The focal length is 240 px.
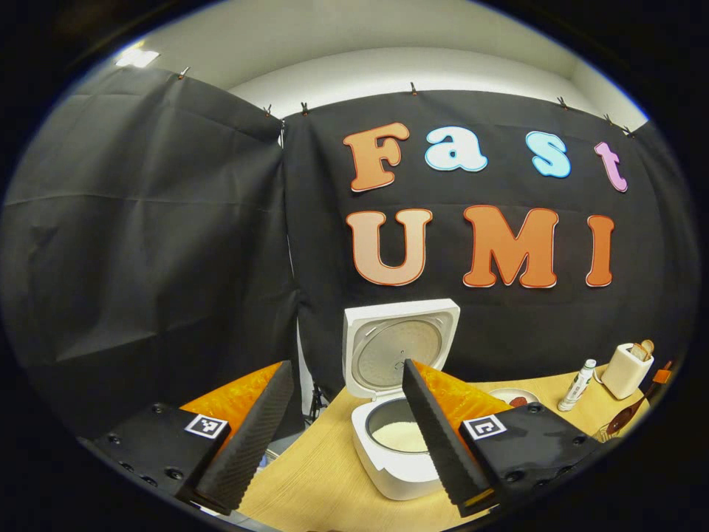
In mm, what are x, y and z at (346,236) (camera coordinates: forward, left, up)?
(896, 32, 130)

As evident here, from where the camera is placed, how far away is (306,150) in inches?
35.83

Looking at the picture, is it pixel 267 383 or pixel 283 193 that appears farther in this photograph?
pixel 283 193

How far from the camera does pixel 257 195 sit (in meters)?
0.820

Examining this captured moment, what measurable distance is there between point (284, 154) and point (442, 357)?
3.502 ft

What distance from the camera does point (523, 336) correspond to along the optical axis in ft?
2.086

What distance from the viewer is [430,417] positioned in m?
0.084

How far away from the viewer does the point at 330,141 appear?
881 millimetres

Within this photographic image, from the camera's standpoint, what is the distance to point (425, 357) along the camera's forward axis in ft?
1.393

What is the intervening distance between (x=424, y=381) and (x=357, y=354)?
0.291 meters

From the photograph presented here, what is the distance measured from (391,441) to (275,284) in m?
0.731

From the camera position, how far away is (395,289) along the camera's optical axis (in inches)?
32.24

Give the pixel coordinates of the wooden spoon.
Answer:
(620, 419)

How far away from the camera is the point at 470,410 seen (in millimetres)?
77

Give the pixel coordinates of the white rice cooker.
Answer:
(391,465)

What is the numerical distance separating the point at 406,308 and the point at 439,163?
0.639 meters

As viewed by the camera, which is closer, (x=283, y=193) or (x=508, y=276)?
(x=508, y=276)

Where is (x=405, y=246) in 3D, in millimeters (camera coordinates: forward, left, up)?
(795, -174, 76)
